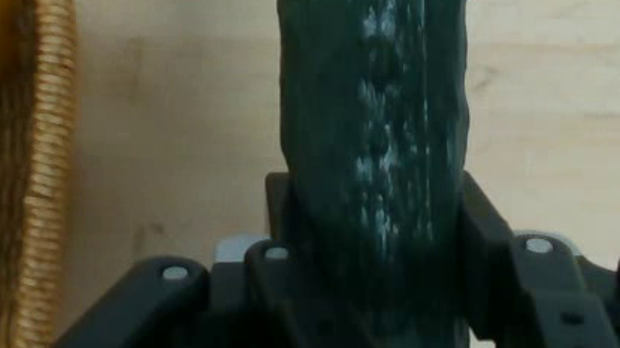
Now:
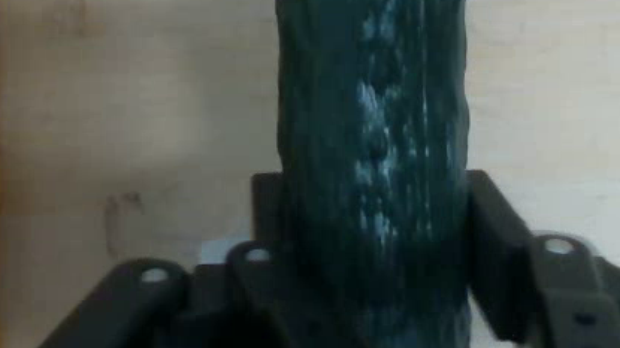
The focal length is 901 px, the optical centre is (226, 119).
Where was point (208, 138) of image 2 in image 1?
[221, 188]
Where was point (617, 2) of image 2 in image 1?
[535, 121]
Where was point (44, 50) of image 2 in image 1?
[103, 108]
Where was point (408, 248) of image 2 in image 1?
moved
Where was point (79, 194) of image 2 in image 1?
[117, 221]
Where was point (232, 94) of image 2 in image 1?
[242, 157]
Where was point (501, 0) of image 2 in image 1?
hidden
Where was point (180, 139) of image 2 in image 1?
[199, 187]
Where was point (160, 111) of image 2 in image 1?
[186, 164]
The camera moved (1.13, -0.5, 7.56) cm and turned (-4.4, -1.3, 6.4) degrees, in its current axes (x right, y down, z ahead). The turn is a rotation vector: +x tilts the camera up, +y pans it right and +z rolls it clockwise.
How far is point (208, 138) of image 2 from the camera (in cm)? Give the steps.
Match in image 1: (221, 188)
Lens distortion: small
Corrected for the turn = (221, 188) rotated by (4.4, 1.3, -6.4) degrees = (245, 118)
Disparity in x = 245 - 208 = 37 px
Pixels from centre = 245 - 226 = 19 px
Depth = (focal length · move right - pixels from centre · move ahead) / disparity = (901 · 1.13 - 19 · 7.56) / 37 = (1018.13 - 143.64) / 37 = 874.49 / 37 = 23.6 cm
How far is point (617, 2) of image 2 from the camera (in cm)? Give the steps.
Match in image 1: (535, 121)
Lens distortion: small
Corrected for the turn = (535, 121) rotated by (4.4, 1.3, -6.4) degrees = (554, 15)
Disparity in x = 554 - 617 = -63 px
Pixels from centre = 554 - 226 = 328 px
Depth = (focal length · move right - pixels from centre · move ahead) / disparity = (901 · 1.13 - 328 · 7.56) / (-63) = (1018.13 - 2479.68) / (-63) = -1461.55 / (-63) = 23.2 cm
